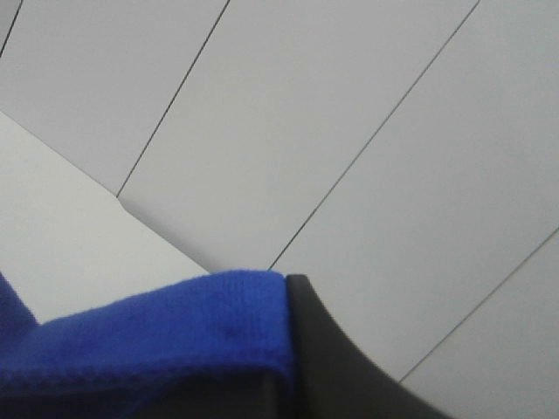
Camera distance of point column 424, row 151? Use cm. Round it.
I'd estimate 79 cm.

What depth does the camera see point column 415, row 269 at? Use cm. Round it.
That's 87 cm.

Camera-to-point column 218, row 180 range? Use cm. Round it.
Approximately 91 cm.

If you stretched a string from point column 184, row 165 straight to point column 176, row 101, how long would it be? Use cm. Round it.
I'd say 13 cm.

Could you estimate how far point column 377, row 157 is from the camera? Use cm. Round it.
About 81 cm.

